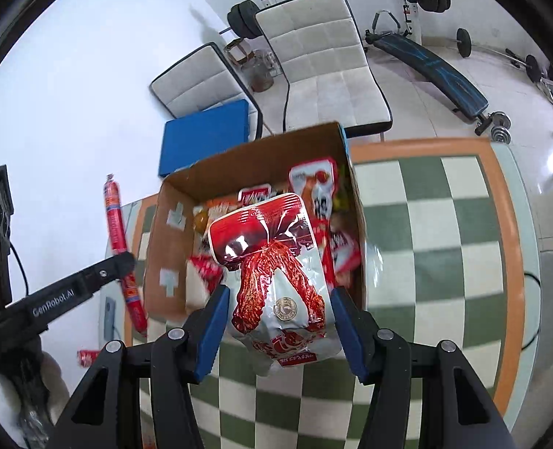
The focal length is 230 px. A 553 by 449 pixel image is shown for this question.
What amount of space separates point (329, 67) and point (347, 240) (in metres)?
0.934

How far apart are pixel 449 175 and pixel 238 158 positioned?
0.343m

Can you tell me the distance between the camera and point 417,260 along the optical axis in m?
0.270

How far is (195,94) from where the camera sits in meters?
0.883

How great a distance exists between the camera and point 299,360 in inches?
4.69

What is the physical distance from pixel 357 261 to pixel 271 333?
197 millimetres

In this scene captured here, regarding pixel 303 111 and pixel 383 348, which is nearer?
pixel 383 348

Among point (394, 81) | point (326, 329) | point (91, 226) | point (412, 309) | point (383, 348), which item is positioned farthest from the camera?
point (394, 81)

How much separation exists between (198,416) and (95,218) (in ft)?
2.400

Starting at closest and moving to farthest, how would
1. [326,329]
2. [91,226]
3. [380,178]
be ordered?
[326,329], [380,178], [91,226]

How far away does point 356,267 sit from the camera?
0.896 feet

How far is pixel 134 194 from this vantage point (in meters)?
0.813

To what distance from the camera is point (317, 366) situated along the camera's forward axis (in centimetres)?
27.2

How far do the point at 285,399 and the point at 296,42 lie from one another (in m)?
1.163

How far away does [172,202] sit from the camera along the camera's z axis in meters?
0.402

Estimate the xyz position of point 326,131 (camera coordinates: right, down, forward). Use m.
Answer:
(0.065, -0.123, 0.274)

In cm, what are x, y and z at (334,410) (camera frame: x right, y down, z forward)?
(8.3, 27.3, 23.8)

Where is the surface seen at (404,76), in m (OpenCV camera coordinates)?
(0.902, -1.069, 1.158)

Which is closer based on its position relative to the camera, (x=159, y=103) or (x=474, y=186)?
(x=474, y=186)

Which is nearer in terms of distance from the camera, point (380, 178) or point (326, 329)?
point (326, 329)

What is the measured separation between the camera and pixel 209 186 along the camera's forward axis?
41.4cm

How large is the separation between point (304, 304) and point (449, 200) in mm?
310

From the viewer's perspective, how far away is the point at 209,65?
749 millimetres
